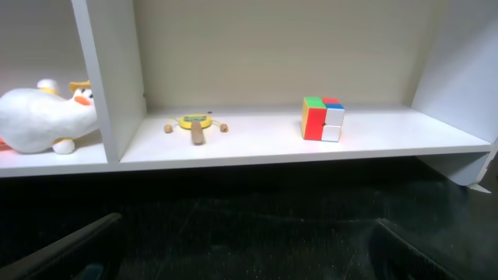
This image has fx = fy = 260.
Tell me how far the end effector's fingertips are from the colour cube at pixel (322,119). Tell me briefly.
Roughly 28 cm.
What forward advance puts the fingertips level with the white duck plush at pixel (39,121)? Tell me briefly.
Around 19 cm to go.
How much further along its pointing direction must the tool tip go to reach the level of the small yellow pellet drum at pixel (195,127)? Answer in a sentence.
I'd say 26 cm.
For alignment with the small yellow pellet drum at pixel (195,127), is a left correction of the hand required?
yes
